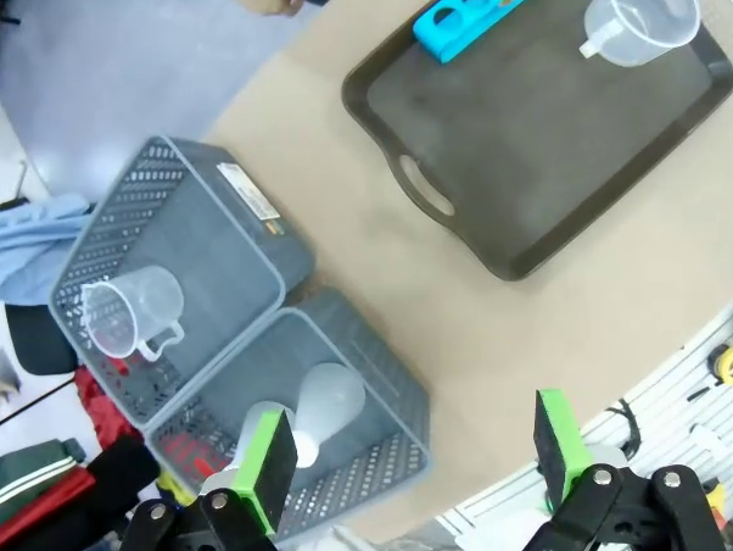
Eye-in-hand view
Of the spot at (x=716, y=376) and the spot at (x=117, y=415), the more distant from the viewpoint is the spot at (x=117, y=415).
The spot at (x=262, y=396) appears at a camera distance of five hundred seventy-eight millimetres.
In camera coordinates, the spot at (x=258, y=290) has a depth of five hundred forty-three millimetres.
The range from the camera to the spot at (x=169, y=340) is five hundred thirty-four millimetres.
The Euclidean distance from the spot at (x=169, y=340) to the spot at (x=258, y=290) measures one hundred thirty-eight millimetres.
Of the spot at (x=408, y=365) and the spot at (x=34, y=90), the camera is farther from the spot at (x=34, y=90).
